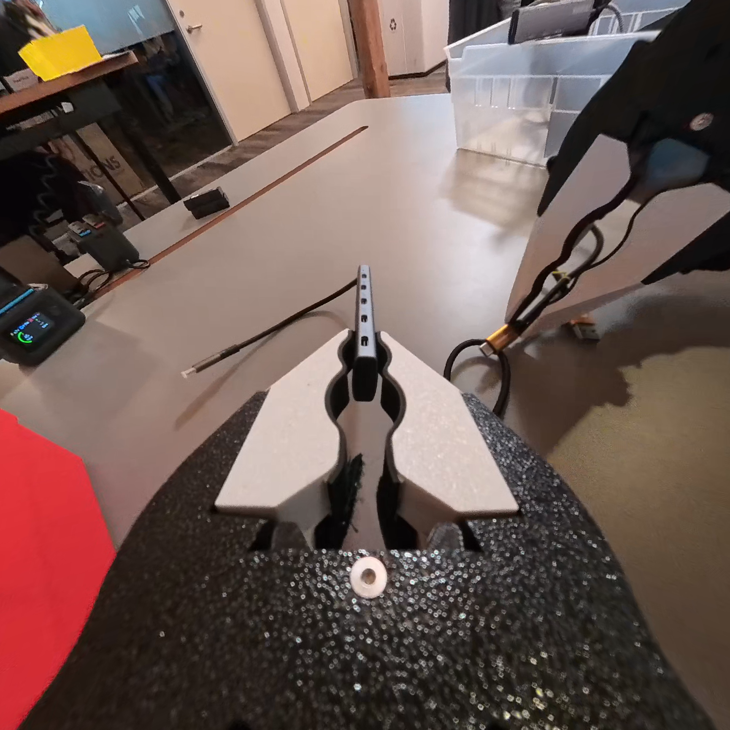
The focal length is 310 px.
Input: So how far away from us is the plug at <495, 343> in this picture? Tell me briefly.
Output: Maybe 0.195 m.
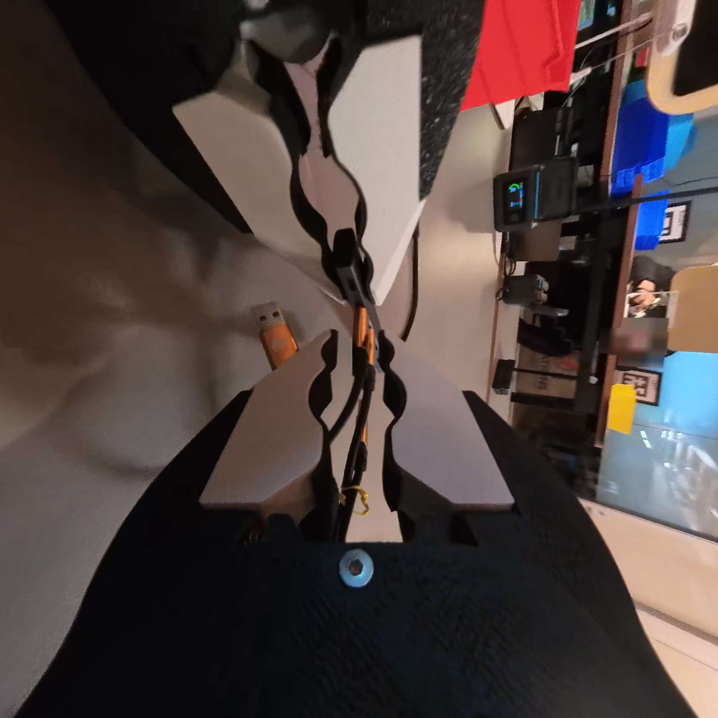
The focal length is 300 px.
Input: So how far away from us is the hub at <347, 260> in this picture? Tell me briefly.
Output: Maybe 0.121 m.
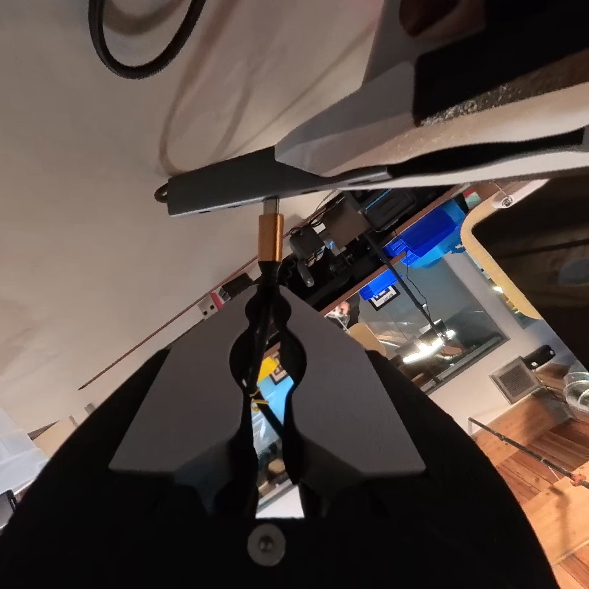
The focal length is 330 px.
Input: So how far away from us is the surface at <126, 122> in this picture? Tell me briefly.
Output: Maybe 0.165 m.
